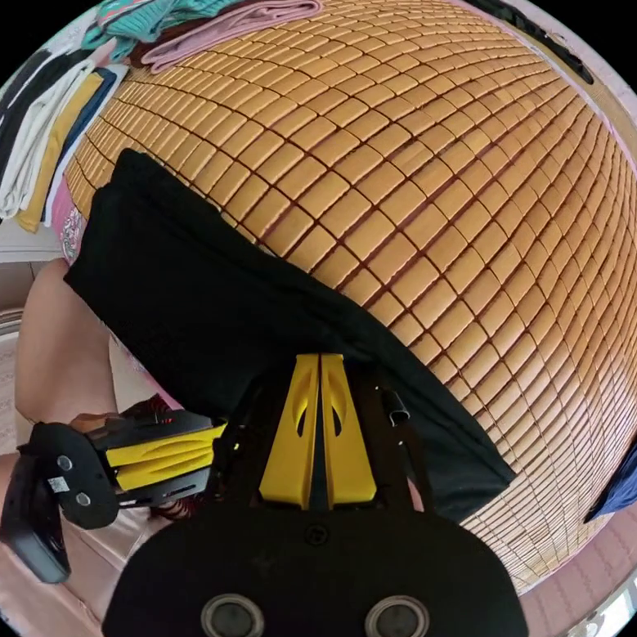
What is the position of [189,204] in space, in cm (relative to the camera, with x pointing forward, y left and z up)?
(17.8, 11.5, 10.8)

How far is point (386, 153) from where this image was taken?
0.183m

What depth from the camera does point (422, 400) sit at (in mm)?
172

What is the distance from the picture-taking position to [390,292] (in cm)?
19.1

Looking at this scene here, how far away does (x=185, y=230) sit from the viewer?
7.03 inches

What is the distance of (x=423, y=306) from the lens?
0.621 feet

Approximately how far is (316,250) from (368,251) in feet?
0.144

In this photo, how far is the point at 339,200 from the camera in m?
0.188

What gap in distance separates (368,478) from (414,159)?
0.248 meters

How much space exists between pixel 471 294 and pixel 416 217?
0.277 ft

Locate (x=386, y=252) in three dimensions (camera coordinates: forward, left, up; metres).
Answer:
(0.188, -0.057, 0.057)

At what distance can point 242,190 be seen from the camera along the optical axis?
0.195 metres

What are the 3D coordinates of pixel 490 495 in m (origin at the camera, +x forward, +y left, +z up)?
(0.179, -0.218, -0.207)

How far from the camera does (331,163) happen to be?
0.187 metres

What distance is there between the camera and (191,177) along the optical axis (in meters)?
0.198

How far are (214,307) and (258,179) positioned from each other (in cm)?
12.5

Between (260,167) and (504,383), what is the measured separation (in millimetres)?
320

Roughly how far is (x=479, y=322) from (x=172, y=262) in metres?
0.284
